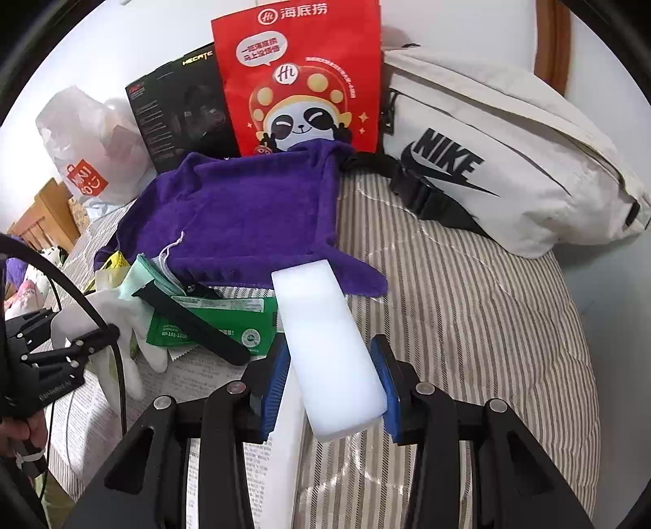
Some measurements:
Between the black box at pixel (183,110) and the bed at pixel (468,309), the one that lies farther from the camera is the black box.
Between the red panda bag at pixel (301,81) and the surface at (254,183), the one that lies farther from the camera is the surface at (254,183).
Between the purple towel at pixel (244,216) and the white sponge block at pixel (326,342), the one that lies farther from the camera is the purple towel.
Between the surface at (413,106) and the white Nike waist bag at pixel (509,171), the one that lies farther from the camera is the surface at (413,106).
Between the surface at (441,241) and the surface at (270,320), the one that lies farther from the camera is the surface at (441,241).
